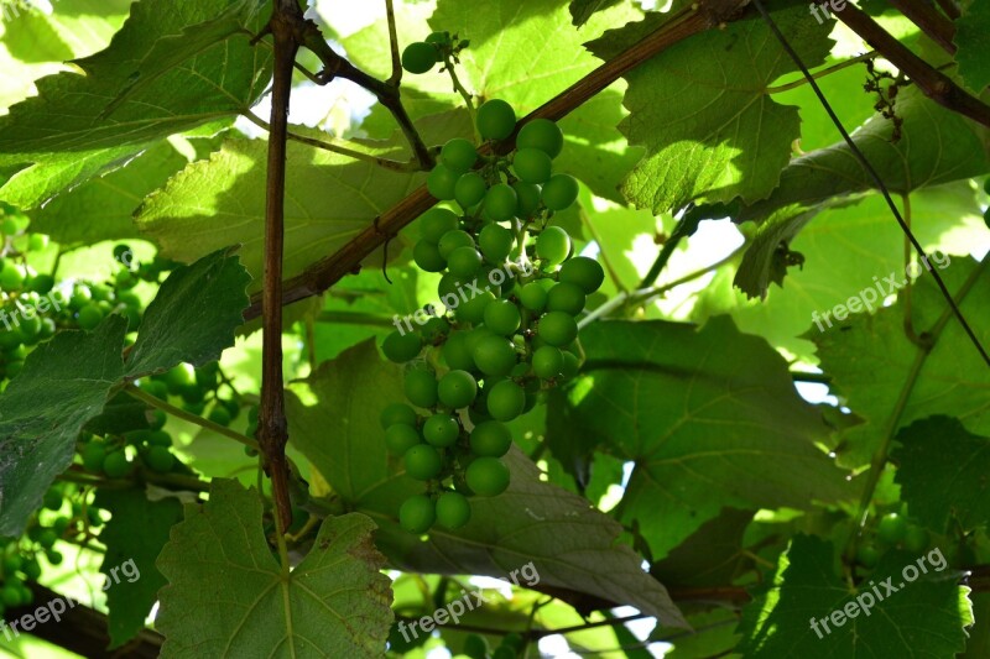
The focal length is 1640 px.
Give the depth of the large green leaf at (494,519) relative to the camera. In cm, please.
66.2 cm
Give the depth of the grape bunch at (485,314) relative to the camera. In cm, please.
55.4 cm
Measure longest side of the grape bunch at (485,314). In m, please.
0.142 m
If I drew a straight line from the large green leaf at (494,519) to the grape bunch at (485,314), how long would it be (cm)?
13.6 cm
